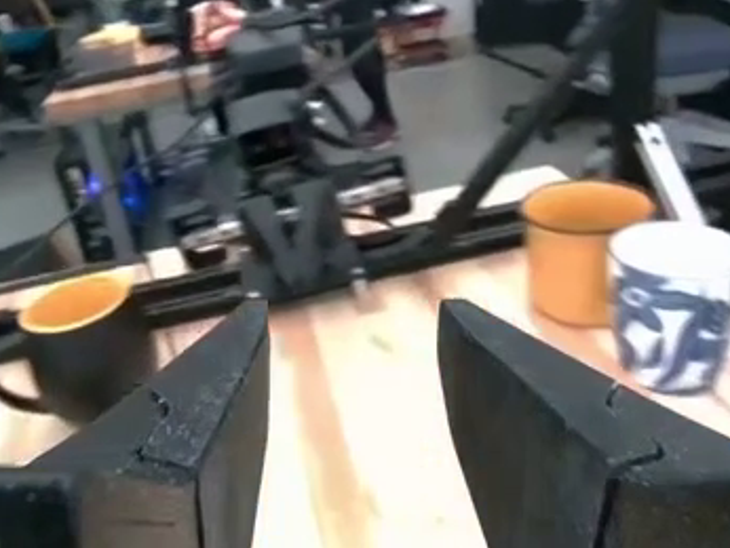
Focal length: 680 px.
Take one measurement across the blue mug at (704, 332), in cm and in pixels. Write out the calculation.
Physical span ≈ 12.2 cm
Edges: (704, 226), (704, 393)
Span in the image = 393 − 226 = 167 px
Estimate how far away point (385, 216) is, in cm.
54.6
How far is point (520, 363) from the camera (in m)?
0.081
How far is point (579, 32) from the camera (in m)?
0.678
